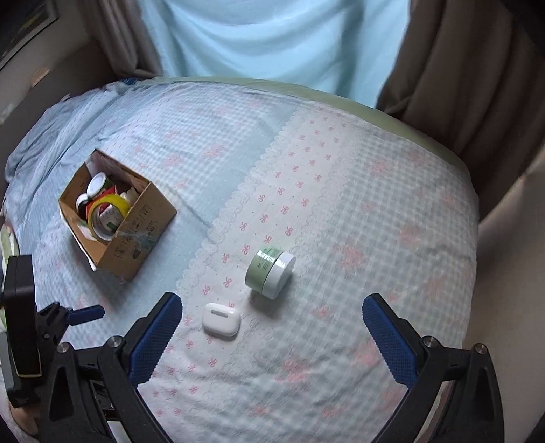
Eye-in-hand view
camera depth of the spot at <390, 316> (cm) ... 8
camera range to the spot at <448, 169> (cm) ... 36
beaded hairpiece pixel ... can't see any beaded hairpiece
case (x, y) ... <220, 319>
